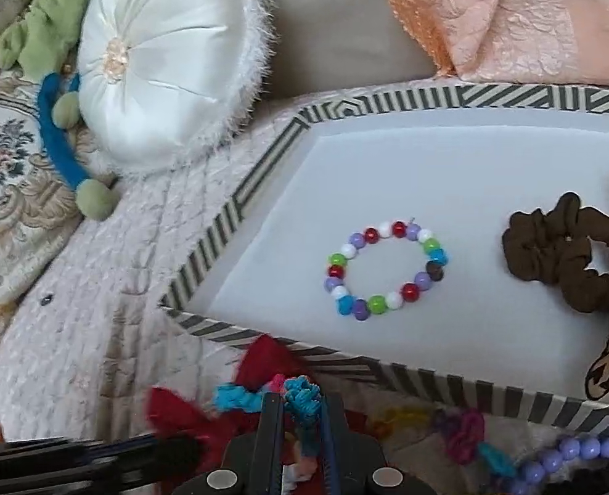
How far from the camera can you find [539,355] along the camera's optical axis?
0.140 meters

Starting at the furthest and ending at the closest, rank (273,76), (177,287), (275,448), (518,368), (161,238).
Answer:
1. (273,76)
2. (161,238)
3. (177,287)
4. (518,368)
5. (275,448)

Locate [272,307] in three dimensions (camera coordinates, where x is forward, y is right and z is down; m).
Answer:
(0.232, -0.020, 0.037)

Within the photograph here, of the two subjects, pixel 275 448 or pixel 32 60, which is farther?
pixel 32 60

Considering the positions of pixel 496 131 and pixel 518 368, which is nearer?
pixel 518 368

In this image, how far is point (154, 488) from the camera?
0.547ft

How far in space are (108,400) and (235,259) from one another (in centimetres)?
14.1

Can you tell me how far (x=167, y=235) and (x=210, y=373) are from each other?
0.641ft

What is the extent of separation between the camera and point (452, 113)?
27.7cm

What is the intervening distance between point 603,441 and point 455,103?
0.252 metres

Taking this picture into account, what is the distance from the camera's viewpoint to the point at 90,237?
19.89 inches

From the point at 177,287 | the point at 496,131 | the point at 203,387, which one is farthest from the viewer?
the point at 496,131

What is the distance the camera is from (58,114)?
1.761 ft

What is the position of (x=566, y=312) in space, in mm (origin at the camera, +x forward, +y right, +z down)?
(147, 124, 25)

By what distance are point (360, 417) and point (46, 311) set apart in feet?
1.484

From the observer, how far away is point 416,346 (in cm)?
17.2

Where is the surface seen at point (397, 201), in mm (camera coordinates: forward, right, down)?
(249, 62, -32)

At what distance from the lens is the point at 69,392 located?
268 millimetres

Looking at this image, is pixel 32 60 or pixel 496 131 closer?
pixel 496 131

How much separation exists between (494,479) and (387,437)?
0.169 ft

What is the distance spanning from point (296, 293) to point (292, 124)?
17.2 cm

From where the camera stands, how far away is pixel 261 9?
15.20 inches

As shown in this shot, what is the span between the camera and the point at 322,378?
0.182 meters
